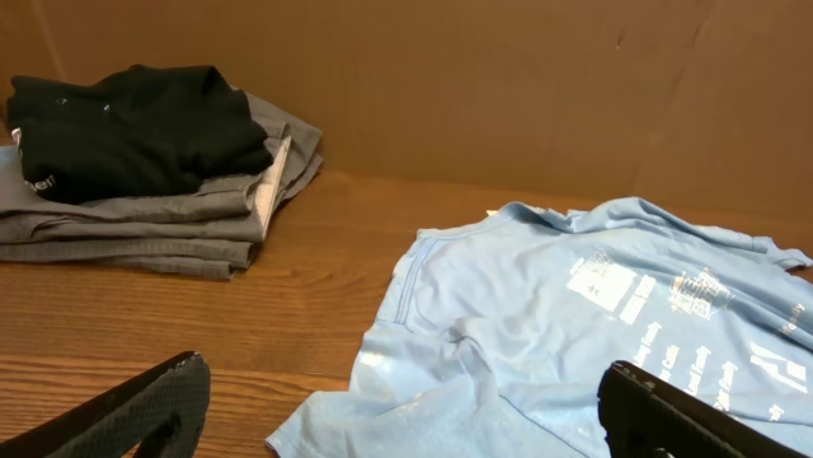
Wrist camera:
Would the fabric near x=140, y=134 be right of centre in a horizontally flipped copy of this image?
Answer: Yes
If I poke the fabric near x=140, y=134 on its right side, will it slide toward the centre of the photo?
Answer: No
